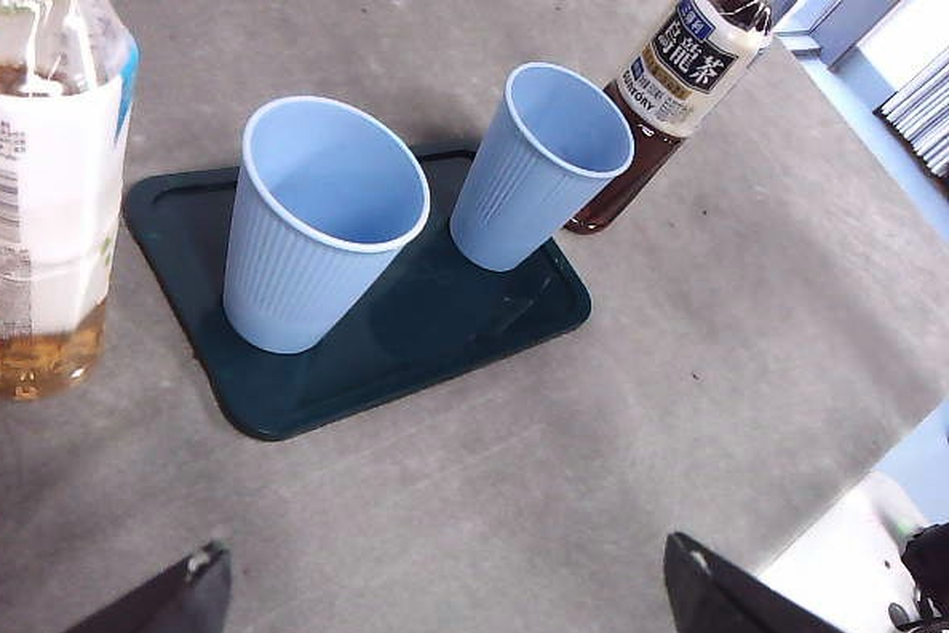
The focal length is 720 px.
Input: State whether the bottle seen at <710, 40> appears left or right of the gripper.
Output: Right, as far as I can tell.
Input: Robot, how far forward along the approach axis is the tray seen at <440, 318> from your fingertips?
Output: Around 32.5 centimetres to go.
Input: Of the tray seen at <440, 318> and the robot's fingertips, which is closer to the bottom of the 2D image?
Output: The robot's fingertips are closer to the bottom edge than the tray seen at <440, 318>.
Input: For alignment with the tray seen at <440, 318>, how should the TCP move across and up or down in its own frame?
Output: Shift 0.7 centimetres left and 4.7 centimetres down.
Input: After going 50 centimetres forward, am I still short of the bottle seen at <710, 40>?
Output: no
